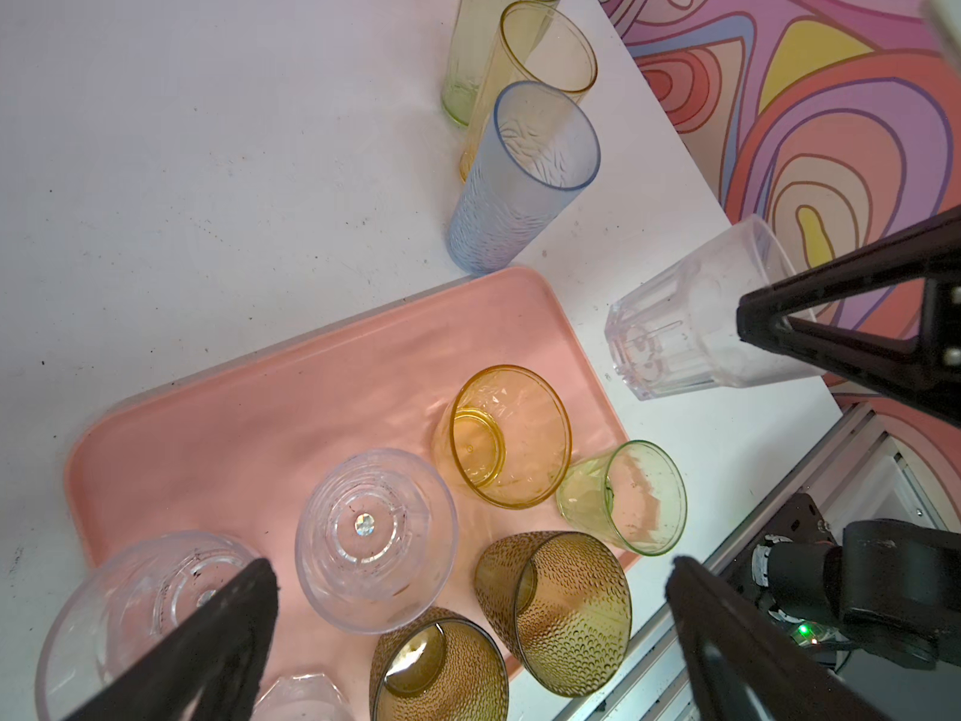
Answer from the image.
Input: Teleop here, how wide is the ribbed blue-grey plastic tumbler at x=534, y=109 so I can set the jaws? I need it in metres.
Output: 0.08 m.
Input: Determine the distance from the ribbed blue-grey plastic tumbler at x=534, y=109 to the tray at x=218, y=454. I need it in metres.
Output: 0.32 m.
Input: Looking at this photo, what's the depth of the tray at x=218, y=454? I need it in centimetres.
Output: 27 cm.
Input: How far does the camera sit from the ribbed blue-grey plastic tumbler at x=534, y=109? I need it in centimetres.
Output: 29 cm.
